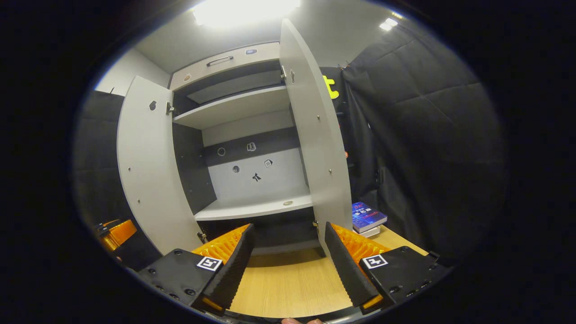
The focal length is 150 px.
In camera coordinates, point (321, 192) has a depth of 328 mm.
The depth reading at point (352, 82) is 935 mm.
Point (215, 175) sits 708 mm from the camera.
